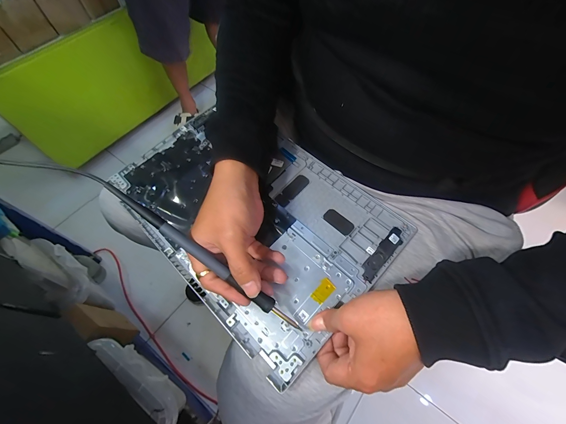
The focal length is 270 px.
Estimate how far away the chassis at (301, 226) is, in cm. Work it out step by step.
Edges: (120, 170), (327, 340)
Actual span ≈ 36.0 cm
Span in the image = √((327 − 120)² + (340 − 170)²) = 268 px
Depth = focal length × actual span ÷ span in the image = 270 × 36.0 ÷ 268 = 36.3 cm
